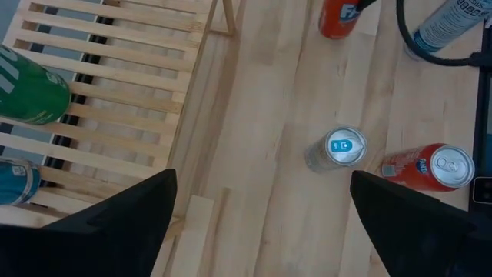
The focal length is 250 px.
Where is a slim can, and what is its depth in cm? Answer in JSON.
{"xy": [433, 168], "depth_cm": 31.9}
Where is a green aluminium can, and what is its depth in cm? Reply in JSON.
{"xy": [34, 91], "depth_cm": 24.6}
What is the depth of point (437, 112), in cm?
45.5
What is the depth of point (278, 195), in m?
0.438
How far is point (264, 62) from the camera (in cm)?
48.1
